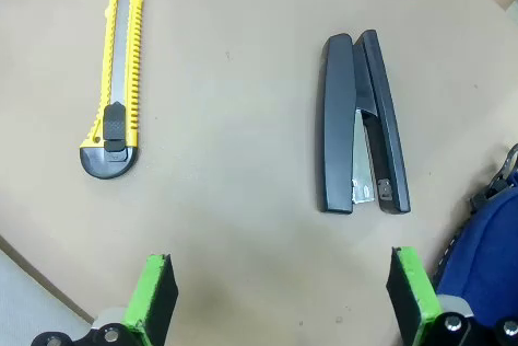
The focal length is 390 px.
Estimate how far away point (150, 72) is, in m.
0.25
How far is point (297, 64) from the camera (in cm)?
26.4
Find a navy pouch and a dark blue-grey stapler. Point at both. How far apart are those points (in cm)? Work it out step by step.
Navy pouch: pixel (511, 250), depth ≈ 22.6 cm
Dark blue-grey stapler: pixel (361, 127), depth ≈ 23.9 cm
Gap across the image ≈ 13.7 cm
Depth gap = 23.9 - 22.6 = 1.3 cm
Straight-line distance = √(gap across the image² + depth gap²) = √(13.7² + 1.3²) = 13.8 cm
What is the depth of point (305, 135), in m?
0.26
